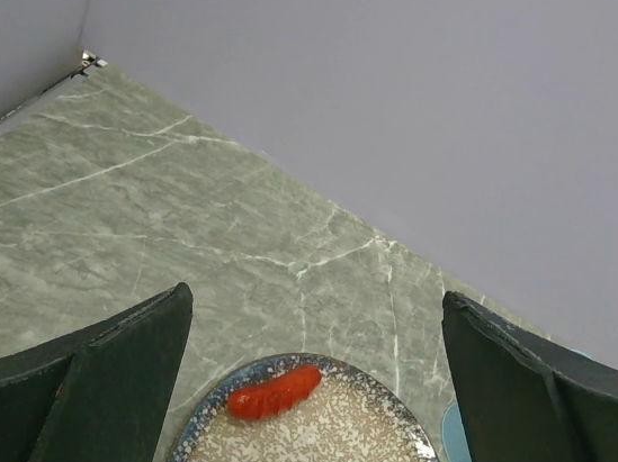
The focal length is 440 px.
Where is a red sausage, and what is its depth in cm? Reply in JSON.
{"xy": [252, 401], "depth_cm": 35.2}
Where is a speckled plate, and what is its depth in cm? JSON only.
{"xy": [350, 451], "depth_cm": 40.3}
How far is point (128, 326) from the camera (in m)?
0.106
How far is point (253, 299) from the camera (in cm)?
45.5
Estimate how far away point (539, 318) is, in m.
0.724
